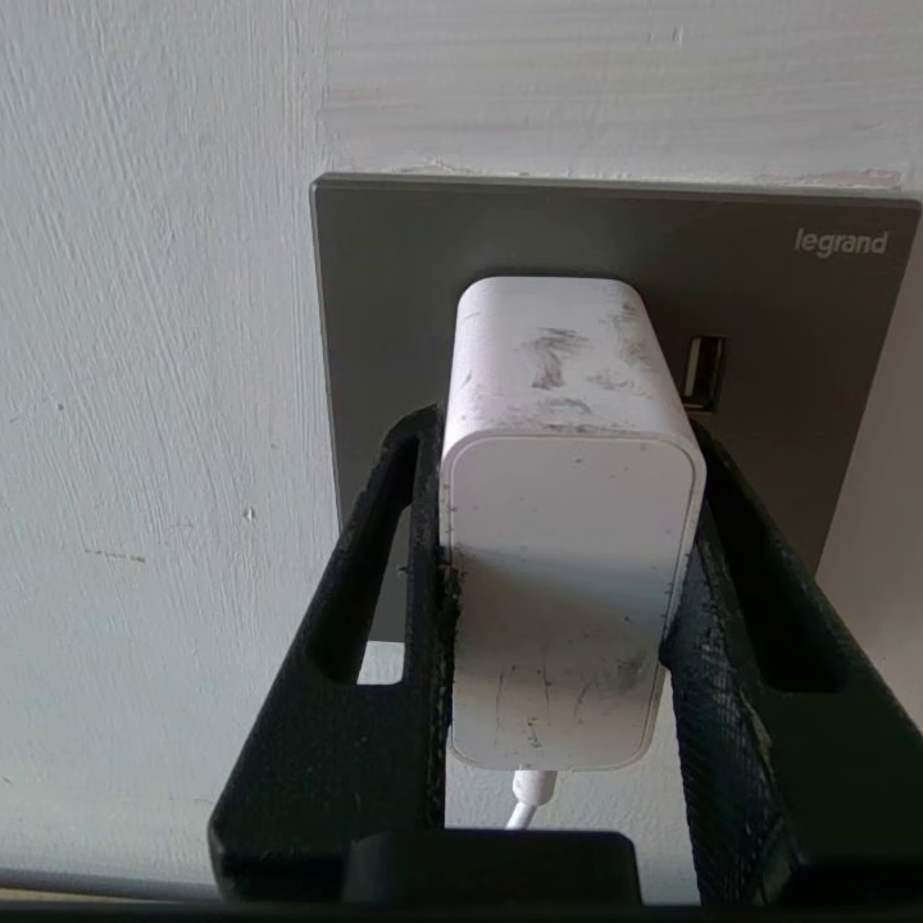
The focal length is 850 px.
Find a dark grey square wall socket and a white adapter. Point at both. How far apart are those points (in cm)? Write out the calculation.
Dark grey square wall socket: pixel (763, 271), depth: about 12.8 cm
White adapter: pixel (569, 446), depth: about 9.2 cm
Difference across the image: about 4.4 cm
Depth difference = 12.8 - 9.2 = 3.6 cm
Straight-line distance = sqrt(difference across the image^2 + depth difference^2) = sqrt(4.4^2 + 3.6^2) = 5.7 cm
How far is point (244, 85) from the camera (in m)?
0.129
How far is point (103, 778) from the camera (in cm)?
21.2
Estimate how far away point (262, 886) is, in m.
0.065
